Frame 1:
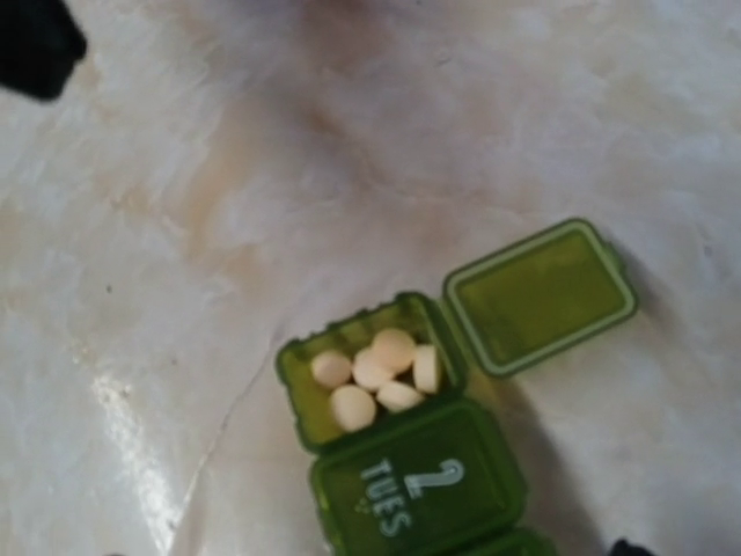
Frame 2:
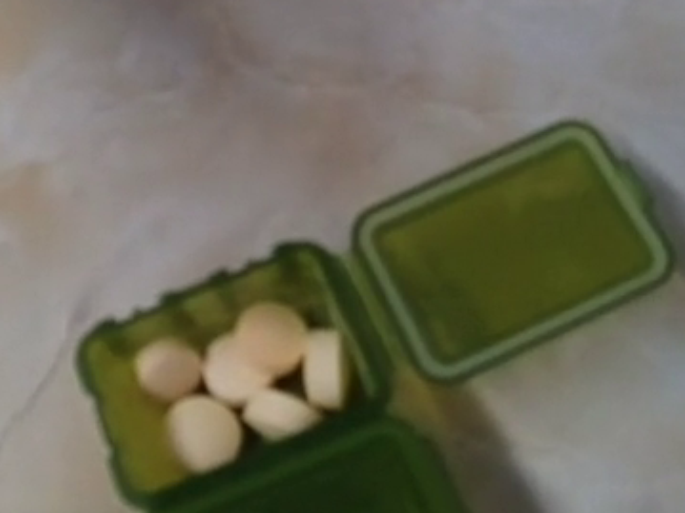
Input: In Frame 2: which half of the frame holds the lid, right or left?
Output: right
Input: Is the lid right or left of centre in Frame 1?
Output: right
